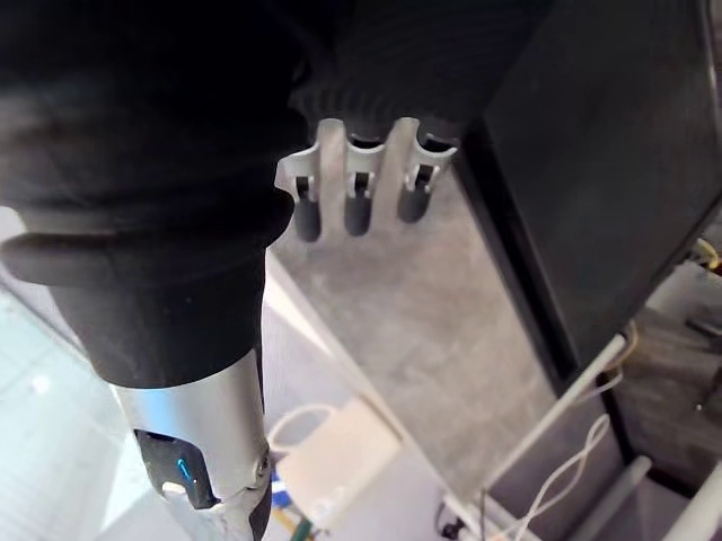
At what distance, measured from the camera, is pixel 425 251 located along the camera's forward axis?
239 millimetres

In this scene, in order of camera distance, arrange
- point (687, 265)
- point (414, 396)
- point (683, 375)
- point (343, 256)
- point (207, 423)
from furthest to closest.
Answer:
point (683, 375) > point (687, 265) > point (414, 396) > point (343, 256) > point (207, 423)

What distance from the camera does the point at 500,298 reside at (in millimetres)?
276

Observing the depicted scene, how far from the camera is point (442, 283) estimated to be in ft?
0.82

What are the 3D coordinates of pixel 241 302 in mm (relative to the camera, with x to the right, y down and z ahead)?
(-21, 4, 67)

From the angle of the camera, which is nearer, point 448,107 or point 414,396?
point 448,107

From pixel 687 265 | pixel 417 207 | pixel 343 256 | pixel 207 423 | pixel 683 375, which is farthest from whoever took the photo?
pixel 683 375

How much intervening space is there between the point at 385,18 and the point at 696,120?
0.48 metres

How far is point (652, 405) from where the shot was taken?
1078 mm

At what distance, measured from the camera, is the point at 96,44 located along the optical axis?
0.04m

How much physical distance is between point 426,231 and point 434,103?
0.16 meters

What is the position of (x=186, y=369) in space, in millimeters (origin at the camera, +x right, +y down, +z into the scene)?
(-30, 17, 64)

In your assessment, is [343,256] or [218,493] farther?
[343,256]

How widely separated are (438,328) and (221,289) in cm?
21.7

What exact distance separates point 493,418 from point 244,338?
0.966ft

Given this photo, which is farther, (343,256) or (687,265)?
(687,265)

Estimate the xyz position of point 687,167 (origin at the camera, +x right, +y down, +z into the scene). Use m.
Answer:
(0.361, -0.119, 0.355)

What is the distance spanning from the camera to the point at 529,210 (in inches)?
10.63

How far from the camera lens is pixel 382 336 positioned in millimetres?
238

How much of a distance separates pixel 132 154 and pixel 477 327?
0.27 meters

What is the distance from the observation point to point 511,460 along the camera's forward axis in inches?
12.68

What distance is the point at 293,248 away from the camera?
201 millimetres
